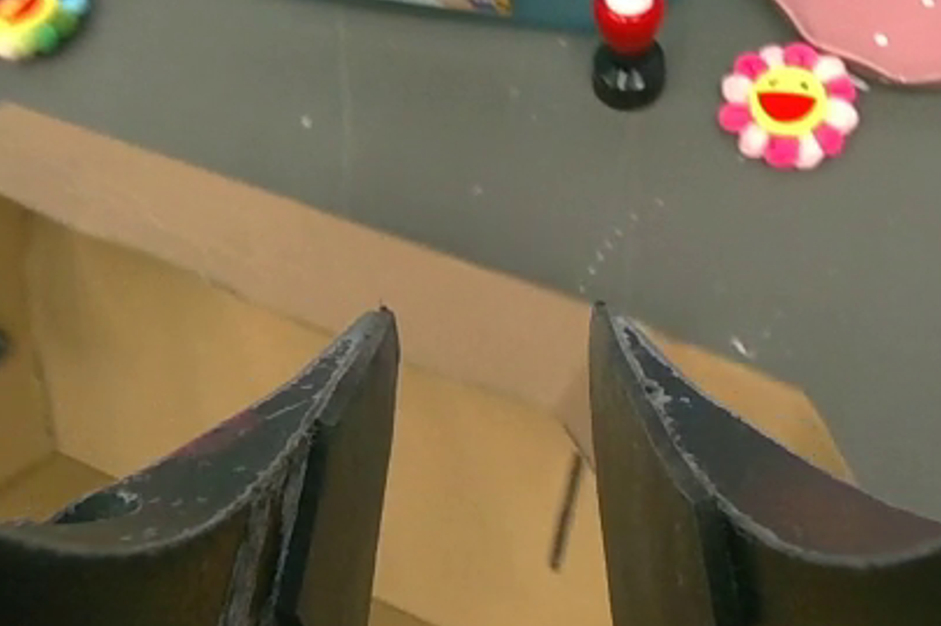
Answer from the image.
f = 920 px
For a two-finger grasp, how wide is the pink flower toy, in centimeters? Just the number. -> 6.8
Find the distance between the pink flower toy and the camera. I need it in centimeters. Just the number. -> 48.0
Please compute the straight-line distance between the box at pixel (x=159, y=289) and the pink flower toy at pixel (x=790, y=96). I need it in centimeters. Just the number. -> 32.3
